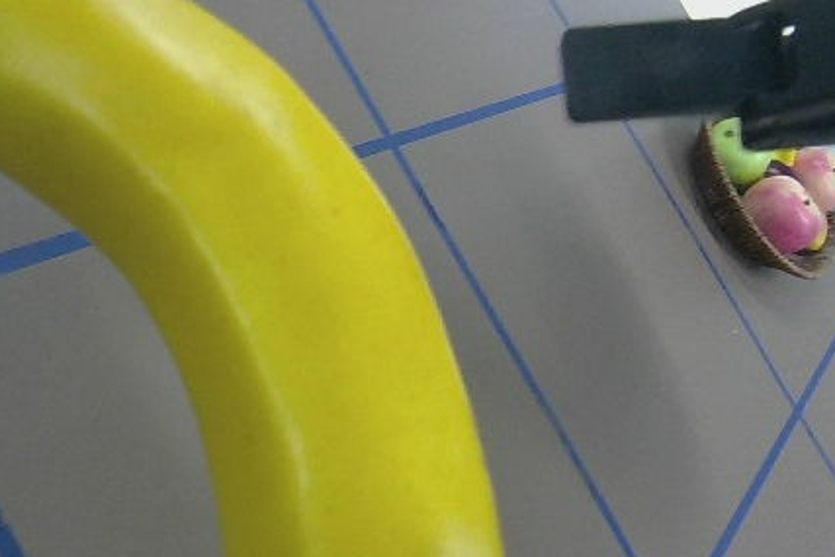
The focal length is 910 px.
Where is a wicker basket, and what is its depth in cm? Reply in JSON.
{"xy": [716, 190], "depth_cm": 96.4}
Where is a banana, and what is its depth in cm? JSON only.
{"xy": [126, 106], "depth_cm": 11.8}
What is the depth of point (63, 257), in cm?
43.9
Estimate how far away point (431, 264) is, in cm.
62.7
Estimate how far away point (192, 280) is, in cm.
11.6
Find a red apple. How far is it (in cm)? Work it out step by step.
Position in the image: (779, 204)
Edge pixels: (759, 180), (812, 245)
Apparent span = √((812 - 759)² + (245 - 180)²) = 84 px
Real span ≈ 8.7 cm
Depth = focal length · real span / apparent span = 910 · 8.7 / 84 = 94.2 cm
